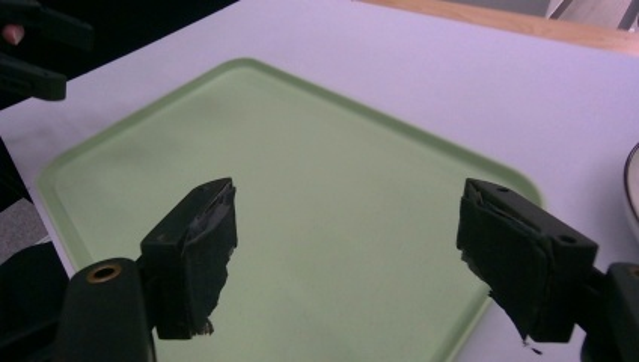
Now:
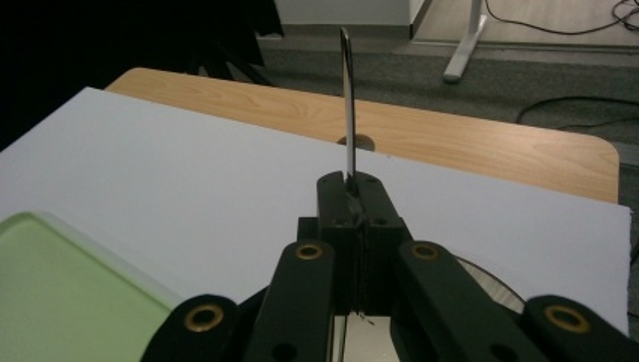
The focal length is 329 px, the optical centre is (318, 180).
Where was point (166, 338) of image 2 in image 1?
on the gripper
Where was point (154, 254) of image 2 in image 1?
[397, 108]
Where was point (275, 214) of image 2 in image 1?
[537, 96]
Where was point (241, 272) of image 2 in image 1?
[512, 135]
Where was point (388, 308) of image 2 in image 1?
on the gripper
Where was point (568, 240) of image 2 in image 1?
out of view
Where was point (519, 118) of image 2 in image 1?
out of view
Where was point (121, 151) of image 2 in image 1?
[330, 31]
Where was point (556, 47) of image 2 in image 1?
out of view
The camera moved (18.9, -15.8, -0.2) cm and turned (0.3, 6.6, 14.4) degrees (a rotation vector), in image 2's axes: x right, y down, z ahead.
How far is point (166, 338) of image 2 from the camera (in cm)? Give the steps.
Same point in image 1: it moves with the camera, so can't triangulate
Depth ≈ 5.0 cm
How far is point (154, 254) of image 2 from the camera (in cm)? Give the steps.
Same point in image 1: (397, 108)
Lens distortion: small
Corrected for the turn = (397, 108) rotated by (-0.3, -6.6, -14.4) degrees = (339, 99)
Disparity in x = 339 - 154 = 185 px
Pixels from centre = 339 - 318 = 21 px
Depth = (focal length × move right - pixels from centre × move ahead) / disparity = (329 × 18.9 - 21 × (-0.2)) / 185 = (6218.1 - (-4.2)) / 185 = 6222.3 / 185 = 33.6 cm
